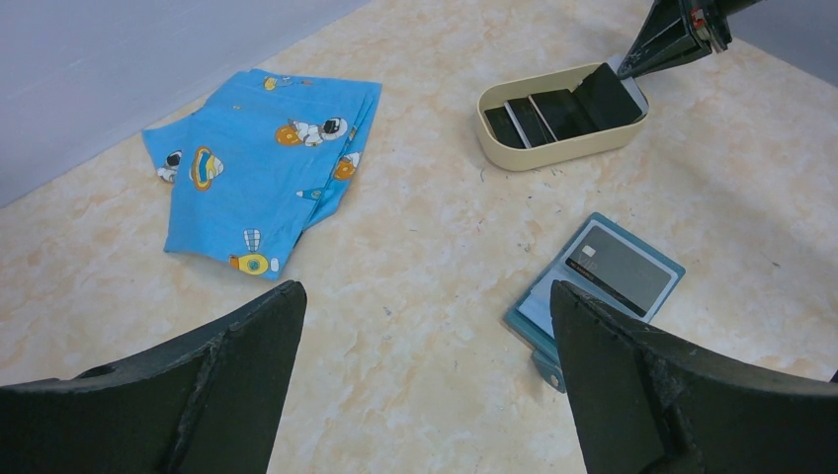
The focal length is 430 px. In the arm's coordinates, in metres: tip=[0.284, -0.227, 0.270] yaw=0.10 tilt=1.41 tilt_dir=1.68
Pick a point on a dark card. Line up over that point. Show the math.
Dark card: at (498, 118)
Spot straight below the gripper: (445, 410)
Offset right in the picture ≈ 0.071 m
Offset up in the picture ≈ 0.314 m
Picture right, in the arm's axes = (cos(yaw), sin(yaw)) = (cos(0.10), sin(0.10)) = (0.995, 0.100)
Picture up, in the arm's axes = (-sin(yaw), cos(yaw)) = (-0.100, 0.995)
Move = offset right · picture right + offset up · picture up = 0.071 · (0.995, 0.100) + 0.314 · (-0.100, 0.995) = (0.039, 0.320) m
Goal = tip + move = (0.284, -0.227) + (0.039, 0.320) = (0.323, 0.093) m
Distance to move = √(0.039² + 0.320²) = 0.322 m
Lined up already (within 0.02 m)? 0.322 ≥ 0.02, so no
